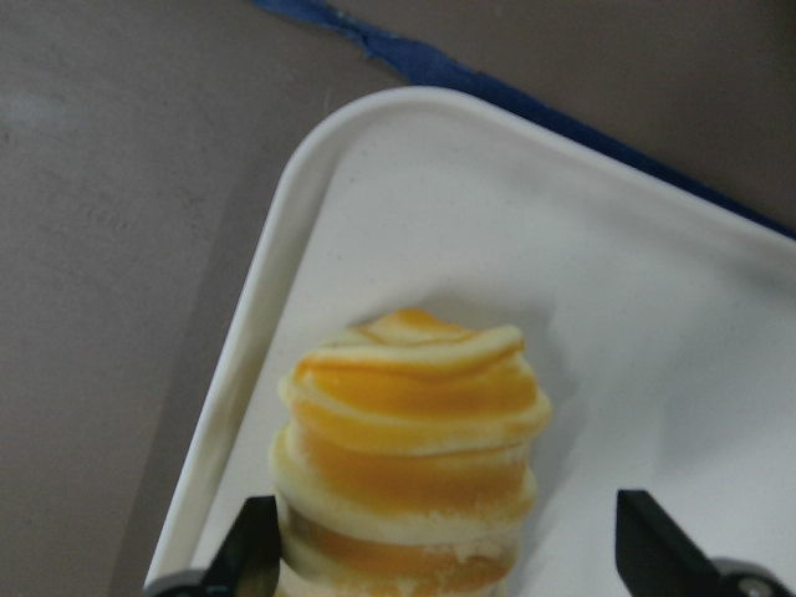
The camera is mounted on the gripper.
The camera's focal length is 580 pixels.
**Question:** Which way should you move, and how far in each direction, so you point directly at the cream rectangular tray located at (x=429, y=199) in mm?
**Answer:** 5 millimeters to the left and 84 millimeters up.

